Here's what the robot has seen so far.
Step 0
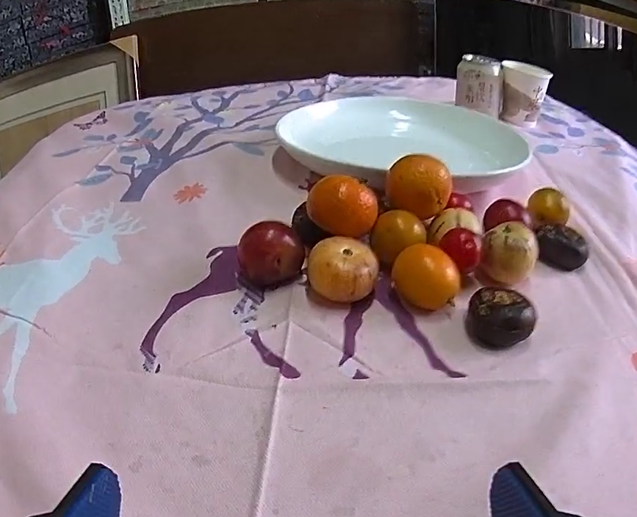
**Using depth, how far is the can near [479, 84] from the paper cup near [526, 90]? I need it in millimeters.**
68 mm

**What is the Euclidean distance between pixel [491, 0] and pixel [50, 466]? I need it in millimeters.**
1407 mm

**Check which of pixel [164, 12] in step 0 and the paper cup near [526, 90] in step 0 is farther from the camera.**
Pixel [164, 12] in step 0

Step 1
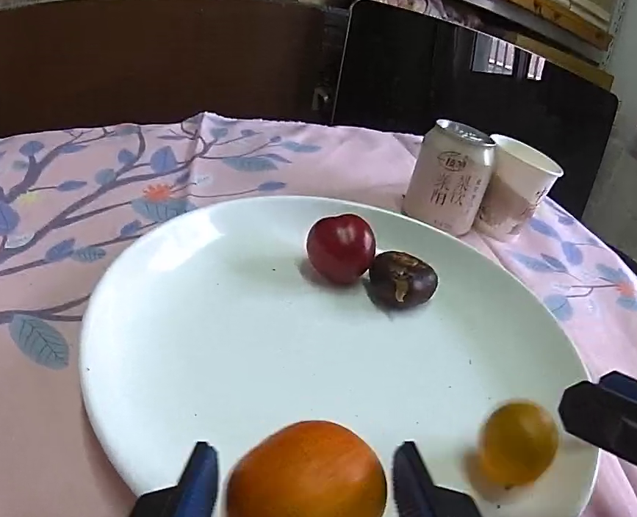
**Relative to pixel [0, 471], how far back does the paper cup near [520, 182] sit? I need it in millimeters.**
230 mm

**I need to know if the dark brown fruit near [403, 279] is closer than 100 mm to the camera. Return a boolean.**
False

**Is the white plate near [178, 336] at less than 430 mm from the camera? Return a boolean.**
True

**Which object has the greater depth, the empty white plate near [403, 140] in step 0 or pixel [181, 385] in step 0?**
The empty white plate near [403, 140] in step 0

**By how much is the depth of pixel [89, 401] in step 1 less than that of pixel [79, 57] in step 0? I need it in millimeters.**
999 mm

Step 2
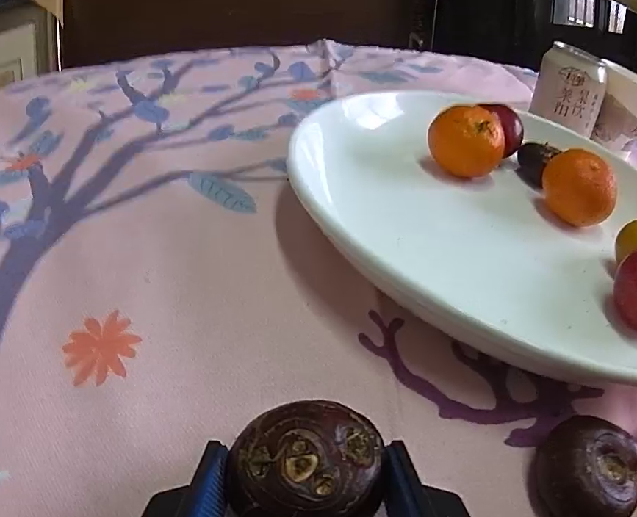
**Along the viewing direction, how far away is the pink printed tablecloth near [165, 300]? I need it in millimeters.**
173 mm

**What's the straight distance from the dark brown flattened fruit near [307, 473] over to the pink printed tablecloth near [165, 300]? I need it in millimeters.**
102 mm

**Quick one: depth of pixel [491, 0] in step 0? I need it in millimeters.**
1091 mm

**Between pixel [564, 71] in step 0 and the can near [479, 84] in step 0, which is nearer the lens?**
The can near [479, 84] in step 0

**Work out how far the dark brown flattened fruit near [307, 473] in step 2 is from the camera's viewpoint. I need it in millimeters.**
97 mm

